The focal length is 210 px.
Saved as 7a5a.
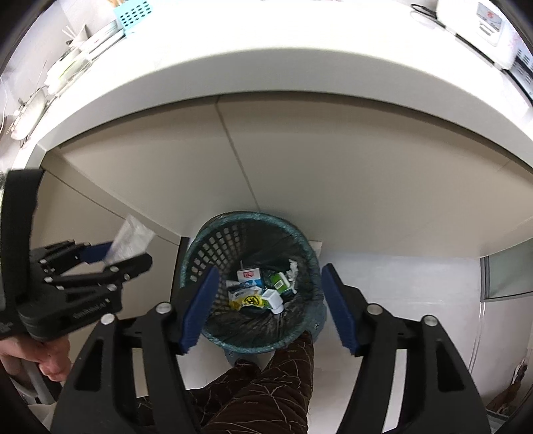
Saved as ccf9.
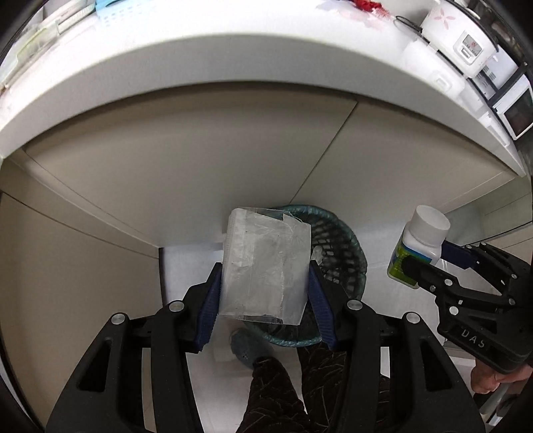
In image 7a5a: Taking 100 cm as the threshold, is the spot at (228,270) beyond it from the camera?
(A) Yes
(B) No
(B) No
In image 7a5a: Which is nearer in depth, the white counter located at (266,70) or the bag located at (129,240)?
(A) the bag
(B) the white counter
(B) the white counter
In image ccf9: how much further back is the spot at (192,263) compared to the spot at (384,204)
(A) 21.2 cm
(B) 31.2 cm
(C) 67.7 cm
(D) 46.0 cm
(B) 31.2 cm
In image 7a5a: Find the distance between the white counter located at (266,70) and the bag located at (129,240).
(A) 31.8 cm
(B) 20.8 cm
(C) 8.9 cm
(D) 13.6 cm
(B) 20.8 cm
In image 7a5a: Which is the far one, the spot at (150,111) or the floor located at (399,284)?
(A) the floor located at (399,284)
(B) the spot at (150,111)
(A) the floor located at (399,284)
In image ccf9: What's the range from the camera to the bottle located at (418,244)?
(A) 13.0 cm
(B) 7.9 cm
(A) 13.0 cm
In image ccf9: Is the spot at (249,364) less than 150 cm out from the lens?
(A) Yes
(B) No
(A) Yes
